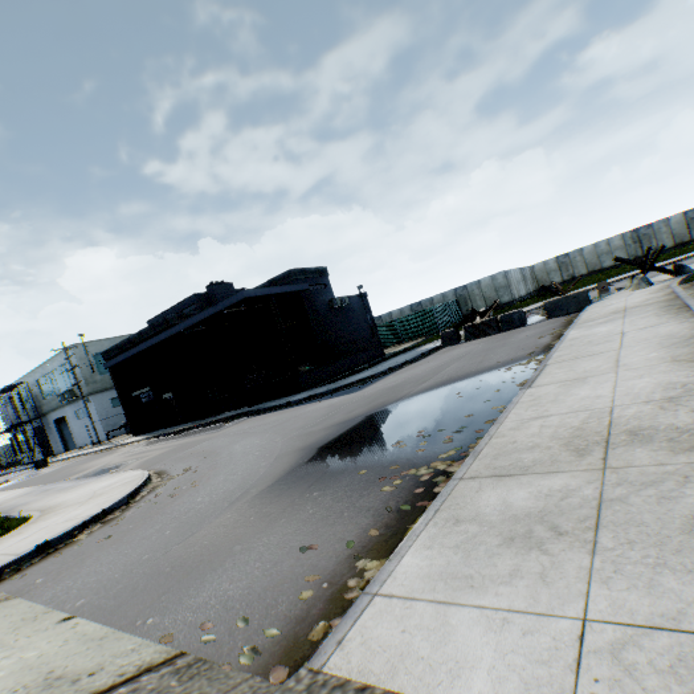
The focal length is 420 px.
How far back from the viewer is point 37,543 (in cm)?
772

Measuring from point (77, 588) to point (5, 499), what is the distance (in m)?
16.7

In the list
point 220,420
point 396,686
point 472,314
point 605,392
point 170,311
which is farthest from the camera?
point 472,314

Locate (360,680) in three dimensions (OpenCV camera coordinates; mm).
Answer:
(73, 1855, 2250)

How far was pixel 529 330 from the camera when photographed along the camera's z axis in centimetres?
1854

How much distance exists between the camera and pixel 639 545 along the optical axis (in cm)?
270

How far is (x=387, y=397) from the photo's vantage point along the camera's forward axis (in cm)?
1286

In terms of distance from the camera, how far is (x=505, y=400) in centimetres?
812

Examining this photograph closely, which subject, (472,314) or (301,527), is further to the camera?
(472,314)

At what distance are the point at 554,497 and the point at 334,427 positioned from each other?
25.2 feet

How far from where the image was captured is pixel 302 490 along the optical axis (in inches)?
257

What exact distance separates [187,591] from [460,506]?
3.03 meters

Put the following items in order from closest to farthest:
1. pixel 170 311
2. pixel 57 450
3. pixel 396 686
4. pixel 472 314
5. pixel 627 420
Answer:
1. pixel 396 686
2. pixel 627 420
3. pixel 170 311
4. pixel 472 314
5. pixel 57 450

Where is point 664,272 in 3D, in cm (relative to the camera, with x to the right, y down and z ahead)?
(1366, -314, 1922)

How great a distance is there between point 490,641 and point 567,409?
13.8ft

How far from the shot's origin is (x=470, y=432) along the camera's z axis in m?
6.82

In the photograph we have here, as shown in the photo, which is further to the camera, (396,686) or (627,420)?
(627,420)

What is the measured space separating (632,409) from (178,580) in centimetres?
564

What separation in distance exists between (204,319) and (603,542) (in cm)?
2439

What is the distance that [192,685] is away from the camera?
9.02 ft

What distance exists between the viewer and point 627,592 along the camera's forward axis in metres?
2.34

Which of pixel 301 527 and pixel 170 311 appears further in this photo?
pixel 170 311

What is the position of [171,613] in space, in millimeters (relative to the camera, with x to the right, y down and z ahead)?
(-1746, 2657, 3973)
